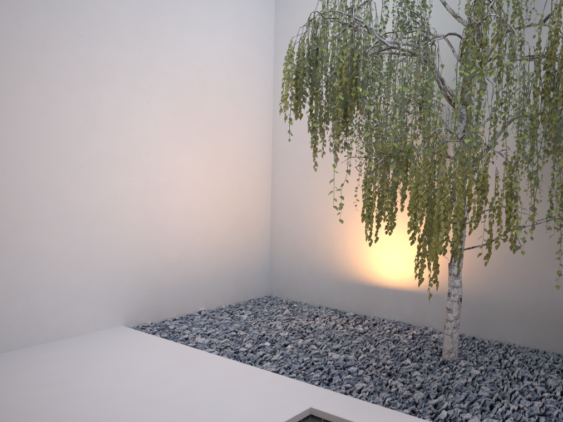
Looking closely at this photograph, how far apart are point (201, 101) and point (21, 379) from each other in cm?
244

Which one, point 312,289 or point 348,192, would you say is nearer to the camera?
point 348,192

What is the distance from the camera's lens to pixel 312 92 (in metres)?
2.48

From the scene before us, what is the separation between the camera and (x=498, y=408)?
2.23 metres

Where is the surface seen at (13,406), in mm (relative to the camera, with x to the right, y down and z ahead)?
(-1256, 974, 2686)

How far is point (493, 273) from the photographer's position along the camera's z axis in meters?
3.31

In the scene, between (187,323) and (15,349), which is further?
(187,323)

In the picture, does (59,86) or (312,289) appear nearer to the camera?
(59,86)

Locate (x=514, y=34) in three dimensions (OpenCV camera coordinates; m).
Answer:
(1.09, -0.87, 2.13)

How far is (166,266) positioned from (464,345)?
2541 millimetres

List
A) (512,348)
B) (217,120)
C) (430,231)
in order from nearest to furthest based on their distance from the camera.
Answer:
(430,231) < (512,348) < (217,120)

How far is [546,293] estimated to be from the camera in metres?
3.02

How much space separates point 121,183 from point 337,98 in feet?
7.09

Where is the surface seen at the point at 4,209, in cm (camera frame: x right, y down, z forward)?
(-166, 1, 351)

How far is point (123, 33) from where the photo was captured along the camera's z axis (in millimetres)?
3964

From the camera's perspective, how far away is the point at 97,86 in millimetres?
3856

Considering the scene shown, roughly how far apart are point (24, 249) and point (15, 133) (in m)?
0.74

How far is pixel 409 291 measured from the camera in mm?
3855

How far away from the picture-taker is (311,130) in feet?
8.73

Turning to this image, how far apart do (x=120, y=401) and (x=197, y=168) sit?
2228mm

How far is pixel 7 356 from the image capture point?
3.46m

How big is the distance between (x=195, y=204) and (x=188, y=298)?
82cm

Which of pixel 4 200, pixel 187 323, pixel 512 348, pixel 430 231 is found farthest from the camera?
pixel 187 323
